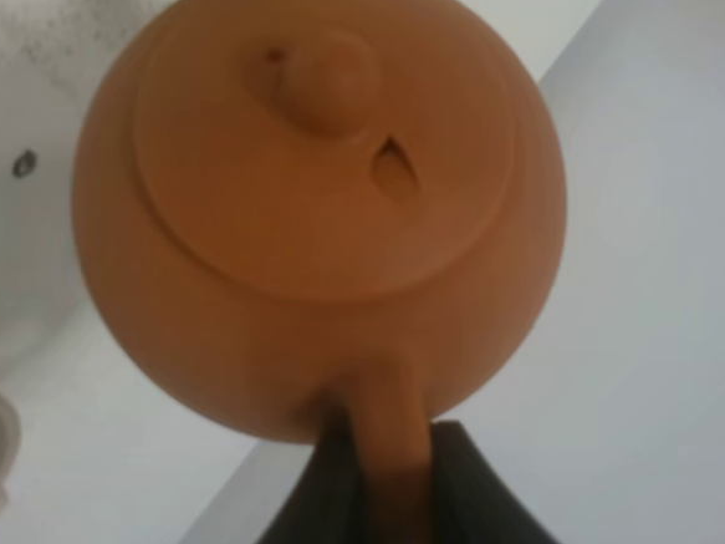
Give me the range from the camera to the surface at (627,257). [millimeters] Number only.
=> 493
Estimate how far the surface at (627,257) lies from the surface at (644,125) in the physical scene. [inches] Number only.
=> 3.5
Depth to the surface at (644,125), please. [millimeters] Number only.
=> 503
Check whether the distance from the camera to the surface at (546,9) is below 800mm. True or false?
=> True
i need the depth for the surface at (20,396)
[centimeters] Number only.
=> 24.8
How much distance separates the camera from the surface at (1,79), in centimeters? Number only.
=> 18.0
